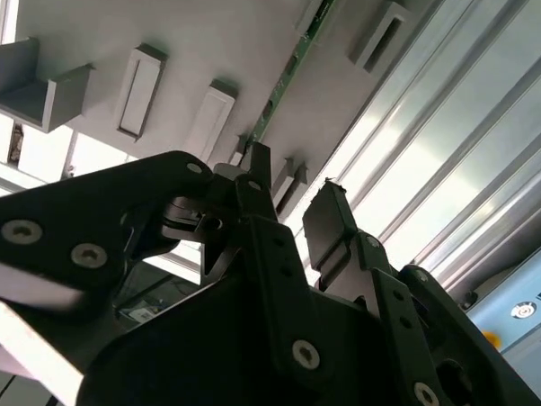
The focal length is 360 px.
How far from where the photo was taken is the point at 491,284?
282mm

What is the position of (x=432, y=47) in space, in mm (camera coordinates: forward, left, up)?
(211, -97, 93)

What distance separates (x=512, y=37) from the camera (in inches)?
8.11

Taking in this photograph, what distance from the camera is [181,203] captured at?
0.353 feet

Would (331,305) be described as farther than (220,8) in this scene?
No

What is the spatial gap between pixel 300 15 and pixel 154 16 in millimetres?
84

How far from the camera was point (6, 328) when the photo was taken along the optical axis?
6.5 cm

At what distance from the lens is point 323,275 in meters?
0.129

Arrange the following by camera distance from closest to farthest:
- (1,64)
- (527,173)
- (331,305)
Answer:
(331,305), (1,64), (527,173)

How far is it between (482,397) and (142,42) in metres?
0.227

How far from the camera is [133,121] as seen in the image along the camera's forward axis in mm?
226

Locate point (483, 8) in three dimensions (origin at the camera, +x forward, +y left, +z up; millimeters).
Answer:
(199, -121, 110)

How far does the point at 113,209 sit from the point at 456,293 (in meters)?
0.315

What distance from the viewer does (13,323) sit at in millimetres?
64

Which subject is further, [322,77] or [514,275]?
[514,275]

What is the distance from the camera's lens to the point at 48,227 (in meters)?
0.070

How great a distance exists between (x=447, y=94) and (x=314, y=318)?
205 mm

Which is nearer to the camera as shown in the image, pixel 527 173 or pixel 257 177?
pixel 257 177

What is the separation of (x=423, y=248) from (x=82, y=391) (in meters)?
0.284

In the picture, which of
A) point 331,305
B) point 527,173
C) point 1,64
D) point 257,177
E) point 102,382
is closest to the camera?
point 102,382

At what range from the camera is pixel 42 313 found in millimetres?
65

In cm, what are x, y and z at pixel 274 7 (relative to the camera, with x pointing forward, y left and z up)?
(19.7, -0.2, 10.9)

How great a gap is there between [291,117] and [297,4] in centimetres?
6.5
